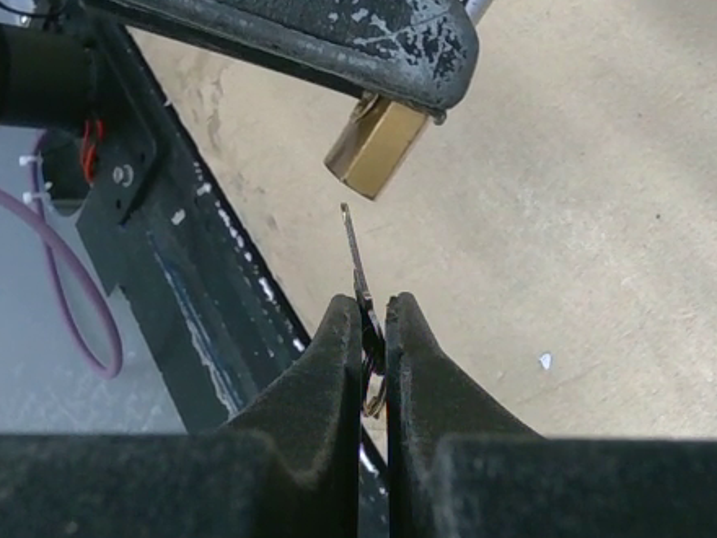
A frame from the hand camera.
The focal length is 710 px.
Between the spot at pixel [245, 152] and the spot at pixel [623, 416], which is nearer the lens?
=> Should be the spot at pixel [623, 416].
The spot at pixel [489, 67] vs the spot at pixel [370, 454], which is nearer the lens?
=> The spot at pixel [370, 454] is in front.
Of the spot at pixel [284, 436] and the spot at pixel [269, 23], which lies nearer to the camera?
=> Looks like the spot at pixel [284, 436].
